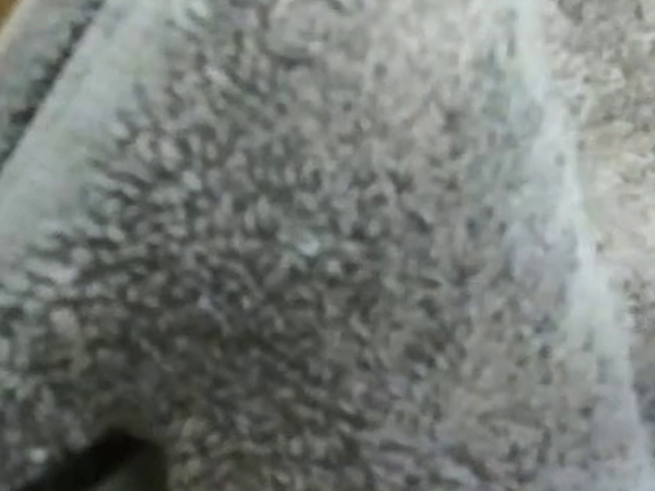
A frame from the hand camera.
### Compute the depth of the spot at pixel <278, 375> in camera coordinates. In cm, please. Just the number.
15.7

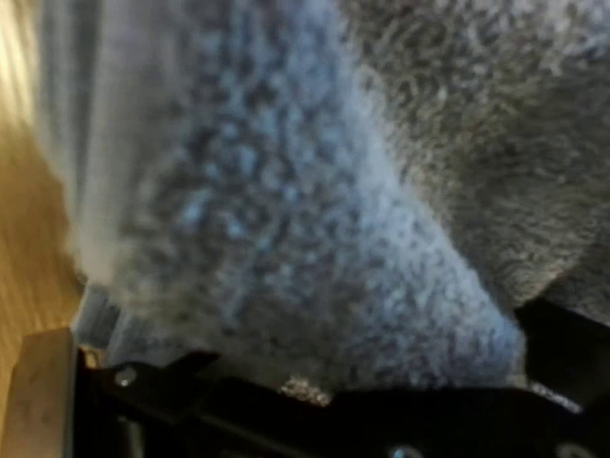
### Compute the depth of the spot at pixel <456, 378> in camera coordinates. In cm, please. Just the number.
9.7

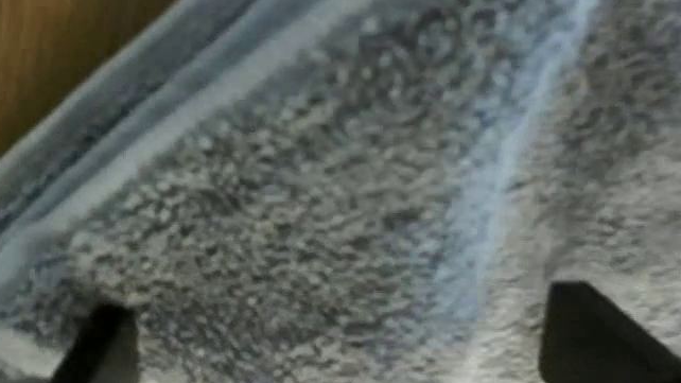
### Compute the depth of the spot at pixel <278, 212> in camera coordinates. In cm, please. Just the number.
15.1

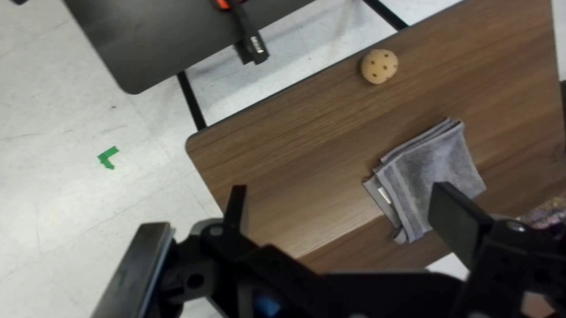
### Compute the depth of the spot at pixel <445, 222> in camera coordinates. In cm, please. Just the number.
14.8

